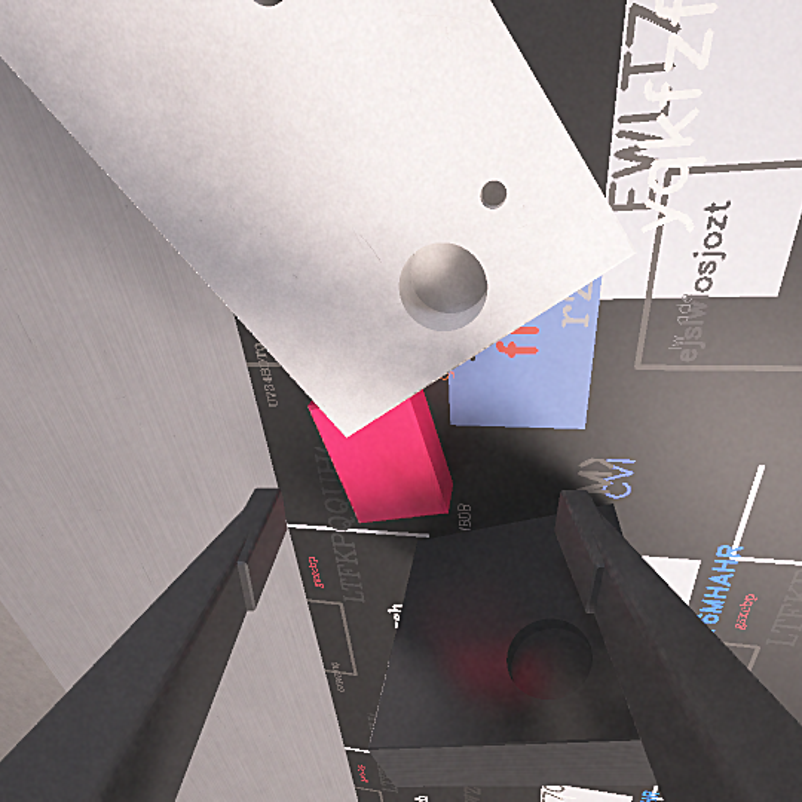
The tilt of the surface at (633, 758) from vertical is 90 degrees.
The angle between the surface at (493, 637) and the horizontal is 90 degrees.
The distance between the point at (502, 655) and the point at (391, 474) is 2.9 inches.
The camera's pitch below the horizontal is 60 degrees.
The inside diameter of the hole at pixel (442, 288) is 0.7 inches.
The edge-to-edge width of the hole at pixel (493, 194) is 0.2 inches.
